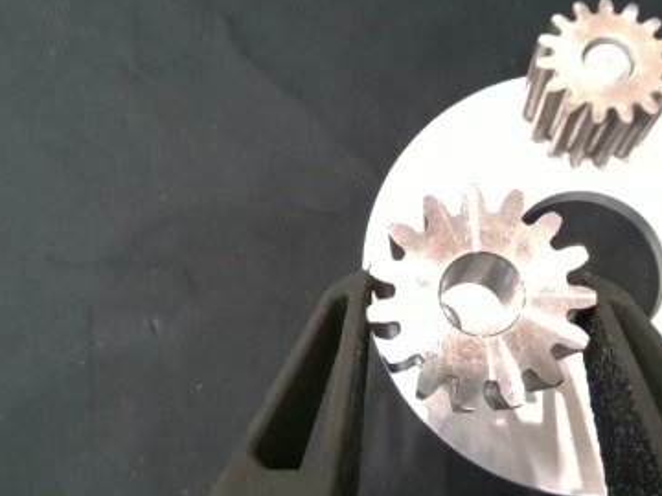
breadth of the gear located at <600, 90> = 4.1 cm.
